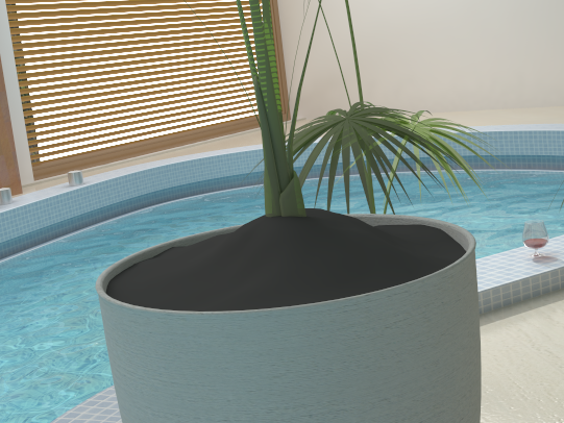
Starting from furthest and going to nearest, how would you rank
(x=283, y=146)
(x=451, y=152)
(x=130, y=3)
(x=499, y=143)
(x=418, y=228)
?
(x=130, y=3) > (x=499, y=143) > (x=451, y=152) > (x=418, y=228) > (x=283, y=146)

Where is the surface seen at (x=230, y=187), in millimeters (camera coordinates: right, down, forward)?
(-463, -223, 8390)

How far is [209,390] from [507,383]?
146 cm

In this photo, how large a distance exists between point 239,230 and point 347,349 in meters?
0.38

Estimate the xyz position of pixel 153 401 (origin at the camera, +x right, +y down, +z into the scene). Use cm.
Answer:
(-20, 29, 143)

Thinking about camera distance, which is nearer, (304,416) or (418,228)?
(304,416)

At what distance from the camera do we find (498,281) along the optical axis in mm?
3307

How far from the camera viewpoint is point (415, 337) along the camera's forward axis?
4.52ft

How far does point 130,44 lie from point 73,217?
3.23 meters

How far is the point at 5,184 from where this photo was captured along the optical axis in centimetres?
762

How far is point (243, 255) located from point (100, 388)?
2317mm

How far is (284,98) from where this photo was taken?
11.6 meters

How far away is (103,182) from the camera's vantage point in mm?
7354

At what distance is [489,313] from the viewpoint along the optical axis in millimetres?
3227

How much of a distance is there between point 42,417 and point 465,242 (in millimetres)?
2307

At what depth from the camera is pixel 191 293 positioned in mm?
1520

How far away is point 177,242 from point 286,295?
0.52m

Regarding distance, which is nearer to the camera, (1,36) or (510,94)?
(1,36)

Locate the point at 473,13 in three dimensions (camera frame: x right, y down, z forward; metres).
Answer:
(2.09, -2.17, 10.02)

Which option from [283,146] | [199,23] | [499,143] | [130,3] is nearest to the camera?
[283,146]

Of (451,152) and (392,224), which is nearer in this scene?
(392,224)

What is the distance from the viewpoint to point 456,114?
10.1 meters

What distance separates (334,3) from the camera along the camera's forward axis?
1101cm
